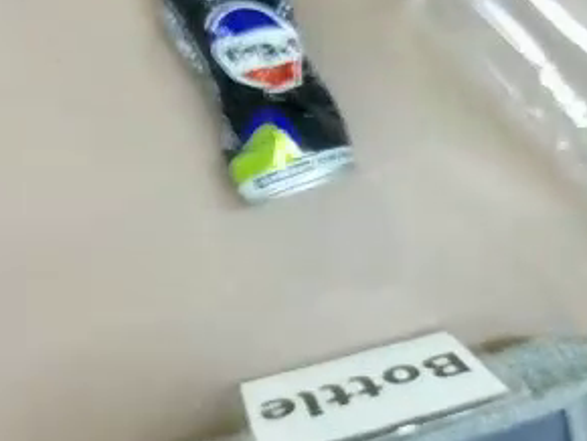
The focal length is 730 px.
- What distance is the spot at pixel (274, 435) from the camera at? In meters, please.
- roughly 0.297 meters
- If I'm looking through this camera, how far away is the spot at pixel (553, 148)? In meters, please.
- roughly 0.394 meters
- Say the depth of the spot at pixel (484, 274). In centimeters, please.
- roughly 38.4 centimeters
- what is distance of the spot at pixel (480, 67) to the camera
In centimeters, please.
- roughly 38.0 centimeters
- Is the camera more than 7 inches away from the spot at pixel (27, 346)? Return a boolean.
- true
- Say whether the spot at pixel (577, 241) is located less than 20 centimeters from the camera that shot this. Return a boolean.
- false
